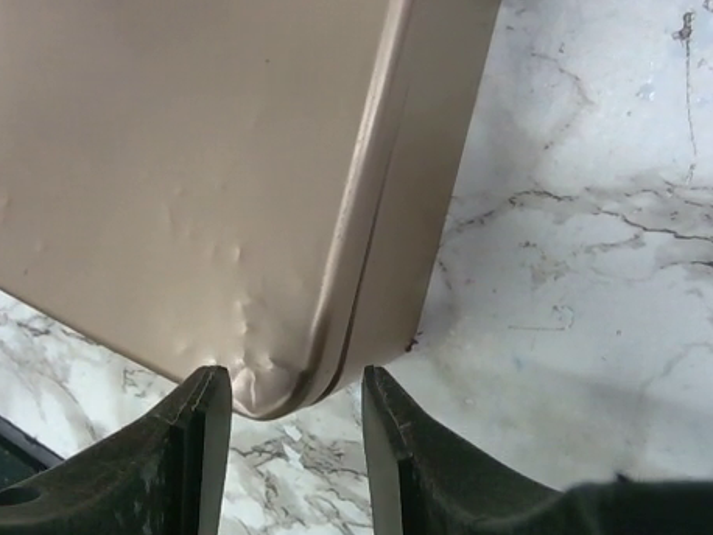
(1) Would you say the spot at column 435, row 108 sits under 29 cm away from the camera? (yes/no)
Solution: yes
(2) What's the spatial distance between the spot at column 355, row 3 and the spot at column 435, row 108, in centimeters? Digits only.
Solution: 3.7
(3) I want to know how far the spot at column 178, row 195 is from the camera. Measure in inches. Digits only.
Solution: 6.8
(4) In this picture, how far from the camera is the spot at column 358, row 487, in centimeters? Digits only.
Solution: 23.5
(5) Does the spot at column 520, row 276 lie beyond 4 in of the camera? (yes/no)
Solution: yes
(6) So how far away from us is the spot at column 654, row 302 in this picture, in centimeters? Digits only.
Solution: 17.9
